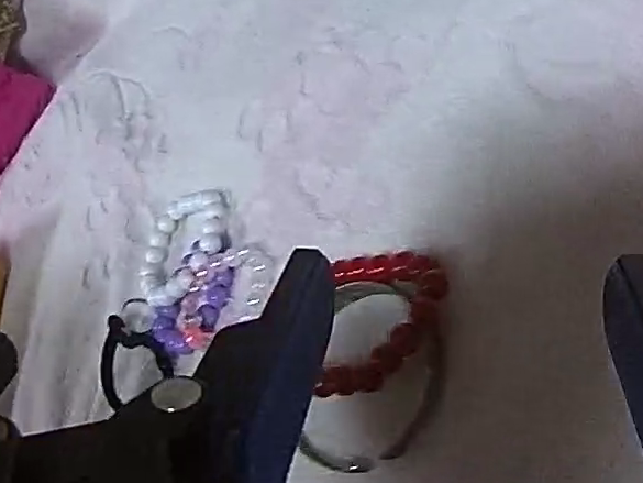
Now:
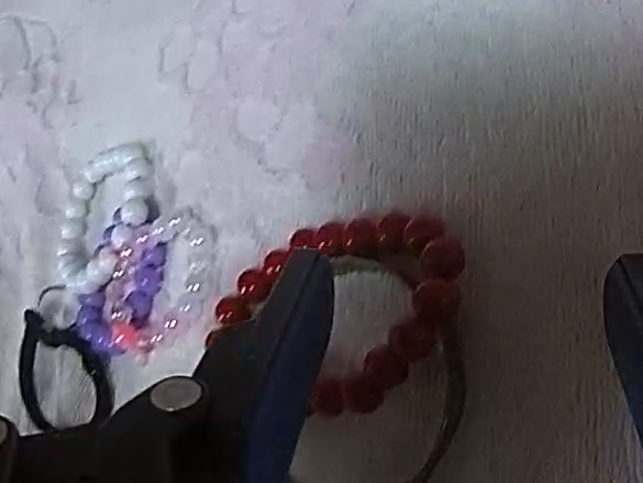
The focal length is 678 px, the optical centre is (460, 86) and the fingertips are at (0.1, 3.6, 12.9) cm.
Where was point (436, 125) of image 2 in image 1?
[442, 191]
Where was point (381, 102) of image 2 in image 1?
[406, 172]
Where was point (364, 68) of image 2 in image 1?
[396, 145]
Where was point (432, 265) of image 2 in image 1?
[427, 288]
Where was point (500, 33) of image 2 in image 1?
[495, 124]
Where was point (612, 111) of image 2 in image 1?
[565, 186]
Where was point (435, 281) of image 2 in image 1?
[428, 299]
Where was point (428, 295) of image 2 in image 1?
[420, 310]
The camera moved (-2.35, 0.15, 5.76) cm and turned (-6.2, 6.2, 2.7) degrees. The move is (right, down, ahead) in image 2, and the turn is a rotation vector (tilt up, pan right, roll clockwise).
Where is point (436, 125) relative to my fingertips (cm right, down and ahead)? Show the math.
Same point in image 1: (442, 191)
Lens distortion: small
Without the rotation = (442, 191) rotated by (6.2, -6.2, -2.7) degrees = (372, 120)
Disparity in x = 372 - 436 = -64 px
Pixels from centre = 372 - 460 = -88 px
Depth = (focal length · move right - pixels from centre · move ahead) / disparity = (678 · (-2.35) - (-88) · 5.76) / (-64) = (-1593.3 - (-506.88)) / (-64) = -1086.42 / (-64) = 17.0 cm
Right of the camera = (x - centre x) · depth / focal length = (436 - 460) · 17.0 / 678 = -0.6 cm
Down from the camera = (y - centre y) · depth / focal length = (125 - 86) · 17.0 / 678 = 1.0 cm
From the fingertips = (right, down, depth) - fingertips = (-0.6, 1.0, 17.0) - (0.1, 3.6, 12.9) = (-0.7, -2.6, 4.1) cm
Between the fingers? no
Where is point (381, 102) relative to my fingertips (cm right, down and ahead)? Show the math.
Same point in image 1: (406, 172)
Lens distortion: small
Without the rotation = (406, 172) rotated by (6.2, -6.2, -2.7) degrees = (334, 103)
Disparity in x = 334 - 381 = -47 px
Pixels from centre = 334 - 460 = -126 px
Depth = (focal length · move right - pixels from centre · move ahead) / disparity = (678 · (-2.35) - (-126) · 5.76) / (-47) = (-1593.3 - (-725.76)) / (-47) = -867.54 / (-47) = 18.5 cm
Right of the camera = (x - centre x) · depth / focal length = (381 - 460) · 18.5 / 678 = -2.2 cm
Down from the camera = (y - centre y) · depth / focal length = (102 - 86) · 18.5 / 678 = 0.4 cm
From the fingertips = (right, down, depth) - fingertips = (-2.2, 0.4, 18.5) - (0.1, 3.6, 12.9) = (-2.3, -3.2, 5.6) cm
Between the fingers? no
